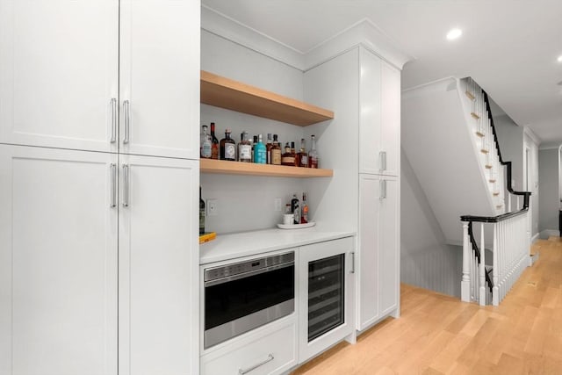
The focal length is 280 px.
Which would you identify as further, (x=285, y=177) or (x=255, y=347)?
(x=285, y=177)

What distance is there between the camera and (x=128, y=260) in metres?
1.20

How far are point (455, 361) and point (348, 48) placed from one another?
2.47 meters

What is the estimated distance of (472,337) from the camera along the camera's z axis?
2.29m

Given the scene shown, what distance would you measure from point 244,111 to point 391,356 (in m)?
2.16

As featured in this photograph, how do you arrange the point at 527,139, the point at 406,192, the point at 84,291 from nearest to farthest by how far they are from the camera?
1. the point at 84,291
2. the point at 406,192
3. the point at 527,139

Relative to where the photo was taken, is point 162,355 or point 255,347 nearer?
point 162,355

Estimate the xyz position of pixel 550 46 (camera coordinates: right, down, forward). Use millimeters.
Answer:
(2349, -1234, 2441)

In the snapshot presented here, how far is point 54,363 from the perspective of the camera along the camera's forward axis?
1039 mm

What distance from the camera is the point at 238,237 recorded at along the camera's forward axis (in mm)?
1998

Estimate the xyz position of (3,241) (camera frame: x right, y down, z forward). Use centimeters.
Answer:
(-94, 19, 95)

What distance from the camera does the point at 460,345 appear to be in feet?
7.14

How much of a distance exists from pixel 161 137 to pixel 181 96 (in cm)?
23

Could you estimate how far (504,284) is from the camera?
127 inches

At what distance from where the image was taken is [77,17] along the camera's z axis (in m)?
1.09

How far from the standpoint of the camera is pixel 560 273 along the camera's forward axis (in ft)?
13.8

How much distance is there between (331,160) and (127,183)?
1.68 metres

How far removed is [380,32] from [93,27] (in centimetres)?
199

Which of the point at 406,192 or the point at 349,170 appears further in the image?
the point at 406,192

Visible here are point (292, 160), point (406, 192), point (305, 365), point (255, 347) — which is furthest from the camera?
point (406, 192)

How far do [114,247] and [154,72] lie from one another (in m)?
0.79

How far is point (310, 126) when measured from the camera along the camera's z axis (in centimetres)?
265

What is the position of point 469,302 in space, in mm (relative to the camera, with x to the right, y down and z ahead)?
(2022, 1235, 3002)
